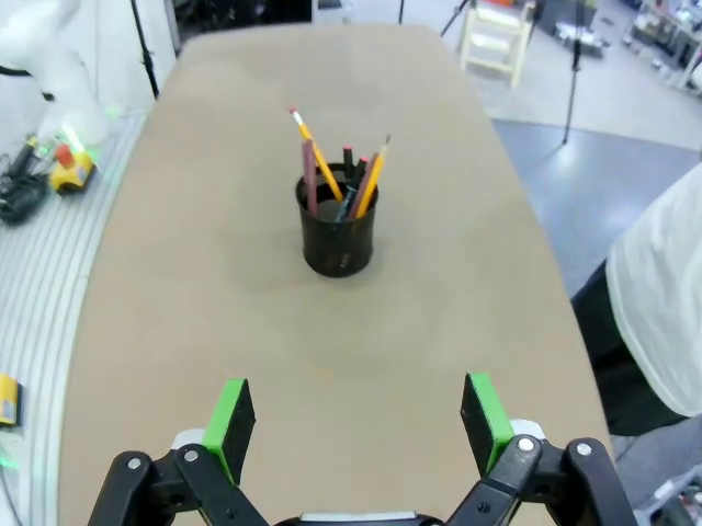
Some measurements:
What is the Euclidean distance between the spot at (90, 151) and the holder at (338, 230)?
0.7 m.
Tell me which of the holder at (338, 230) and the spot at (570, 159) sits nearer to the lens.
The holder at (338, 230).
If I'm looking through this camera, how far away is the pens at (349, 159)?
0.4 m.
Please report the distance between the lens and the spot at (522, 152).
2.1 m.
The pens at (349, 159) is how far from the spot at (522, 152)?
2.0 m.
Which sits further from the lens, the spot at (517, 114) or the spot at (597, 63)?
The spot at (597, 63).
